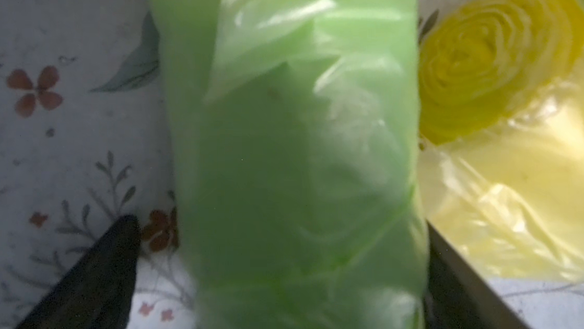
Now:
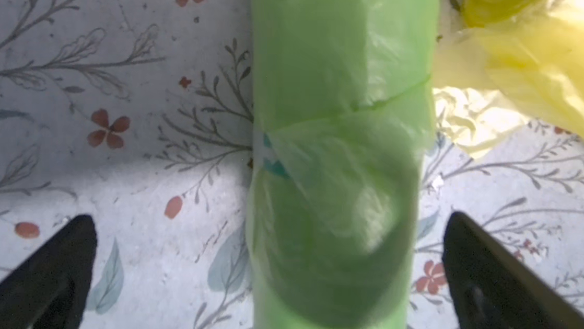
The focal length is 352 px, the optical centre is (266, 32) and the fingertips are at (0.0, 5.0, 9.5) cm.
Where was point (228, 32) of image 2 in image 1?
[99, 144]
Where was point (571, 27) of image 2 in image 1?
[533, 157]
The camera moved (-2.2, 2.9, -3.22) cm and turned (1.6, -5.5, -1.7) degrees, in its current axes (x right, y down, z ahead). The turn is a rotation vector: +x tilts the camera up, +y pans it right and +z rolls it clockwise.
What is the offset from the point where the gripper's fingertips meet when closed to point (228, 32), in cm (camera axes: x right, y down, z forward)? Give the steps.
Same point in image 1: (99, 144)
Lens distortion: small
Corrected for the turn = (99, 144) rotated by (-1.6, 5.5, 1.7) degrees = (134, 146)
Shift in y = 146 - 32 = 114 px
Pixels from centre = 146 - 32 = 114 px
Depth = (focal length * move down - pixels from centre * move ahead) / shift = (352 * 2.9 - 114 * (-3.22)) / 114 = (1020.8 - (-367.08)) / 114 = 1387.88 / 114 = 12.2 cm
Right of the camera = (x - centre x) * depth / focal length = (228 - 266) * 12.2 / 352 = -1.3 cm
Down from the camera = (y - centre y) * depth / focal length = (32 - 32) * 12.2 / 352 = 0.0 cm
Offset = (right, down, depth) - fingertips = (-1.3, 0.0, 12.2) - (0.0, 5.0, 9.5) = (-1.3, -5.0, 2.7) cm
Is that point where the fingertips would close? no
